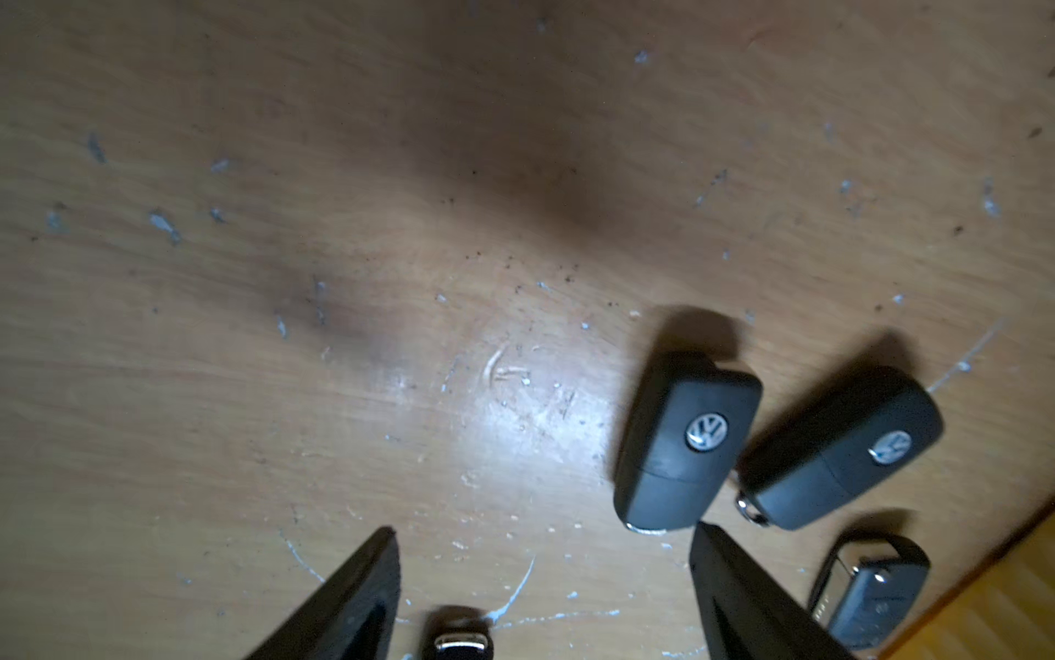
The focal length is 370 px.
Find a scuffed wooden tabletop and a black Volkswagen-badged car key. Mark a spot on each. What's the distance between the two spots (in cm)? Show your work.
Scuffed wooden tabletop: pixel (342, 227), depth ≈ 9.6 cm
Black Volkswagen-badged car key: pixel (689, 439), depth ≈ 11.3 cm
Difference in the image plane ≈ 11.2 cm
Depth difference = 11.3 - 9.6 = 1.7 cm
Straight-line distance = √(difference in the image plane² + depth difference²) = √(11.2² + 1.7²) = 11.3 cm
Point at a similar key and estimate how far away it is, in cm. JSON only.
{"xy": [839, 452], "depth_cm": 12.2}
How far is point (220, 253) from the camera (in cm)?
9.6
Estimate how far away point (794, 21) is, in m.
0.085
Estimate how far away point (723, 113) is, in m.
0.092
